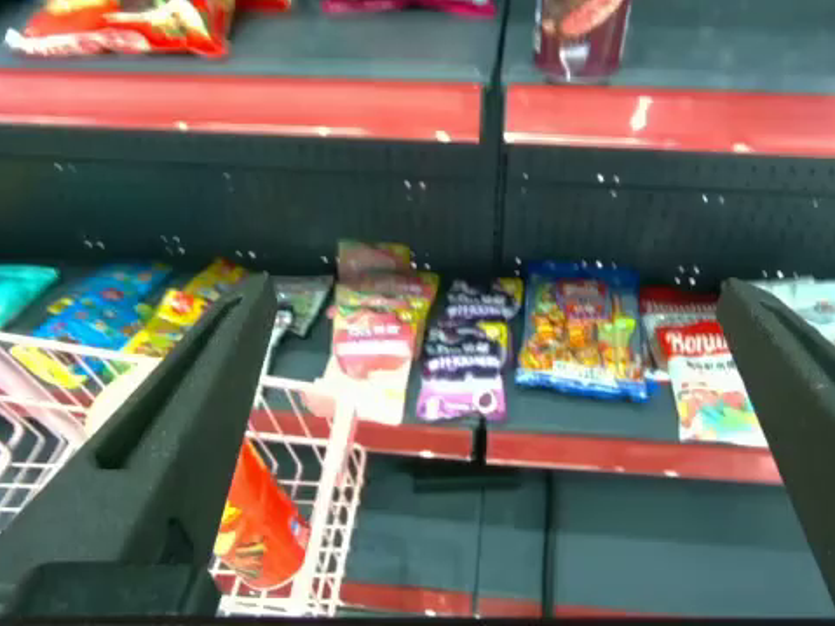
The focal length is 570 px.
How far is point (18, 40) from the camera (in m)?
0.448
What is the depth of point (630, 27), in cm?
49.4
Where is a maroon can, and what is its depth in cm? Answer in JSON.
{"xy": [572, 58], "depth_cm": 40.0}
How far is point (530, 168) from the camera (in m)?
0.752
